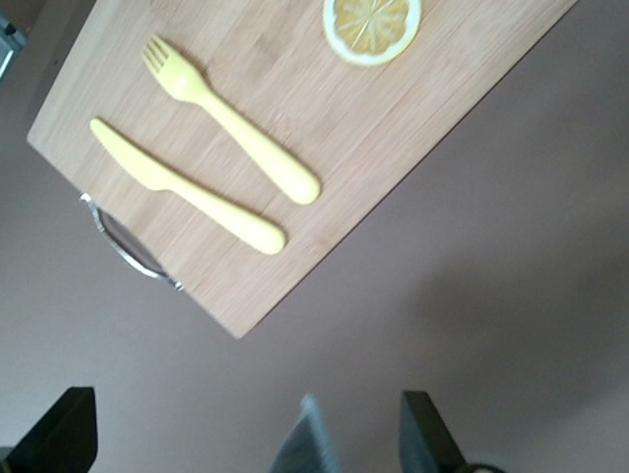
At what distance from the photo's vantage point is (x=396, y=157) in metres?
0.333

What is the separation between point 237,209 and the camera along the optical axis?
369 mm

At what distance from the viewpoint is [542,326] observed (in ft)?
1.165

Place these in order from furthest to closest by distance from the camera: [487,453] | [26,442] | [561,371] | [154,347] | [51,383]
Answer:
[51,383], [154,347], [487,453], [561,371], [26,442]

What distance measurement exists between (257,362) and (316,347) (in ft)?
0.178

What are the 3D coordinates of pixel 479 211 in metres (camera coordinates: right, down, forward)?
(0.107, -0.017, 0.341)

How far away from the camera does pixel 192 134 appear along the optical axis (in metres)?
0.364

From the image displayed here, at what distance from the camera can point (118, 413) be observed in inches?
19.20

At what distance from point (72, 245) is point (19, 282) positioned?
0.080 m

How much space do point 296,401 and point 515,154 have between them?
0.253m

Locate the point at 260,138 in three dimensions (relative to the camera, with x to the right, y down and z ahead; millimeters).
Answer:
(-37, -67, 349)

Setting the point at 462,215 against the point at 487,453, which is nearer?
the point at 462,215

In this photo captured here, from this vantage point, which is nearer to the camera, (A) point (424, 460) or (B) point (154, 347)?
(A) point (424, 460)

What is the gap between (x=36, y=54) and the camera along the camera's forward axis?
1.270ft

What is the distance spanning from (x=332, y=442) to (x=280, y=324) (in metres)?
0.110

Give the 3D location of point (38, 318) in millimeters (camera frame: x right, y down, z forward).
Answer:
(-260, 77, 475)

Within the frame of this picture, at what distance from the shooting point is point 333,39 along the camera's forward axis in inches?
12.44

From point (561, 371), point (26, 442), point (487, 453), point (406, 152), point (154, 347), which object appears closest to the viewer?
point (26, 442)

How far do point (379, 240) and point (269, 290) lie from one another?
0.296ft

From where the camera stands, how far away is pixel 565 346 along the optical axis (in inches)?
14.00

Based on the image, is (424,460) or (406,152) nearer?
(424,460)

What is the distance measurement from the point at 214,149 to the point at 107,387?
266mm

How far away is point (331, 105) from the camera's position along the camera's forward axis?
0.332 metres
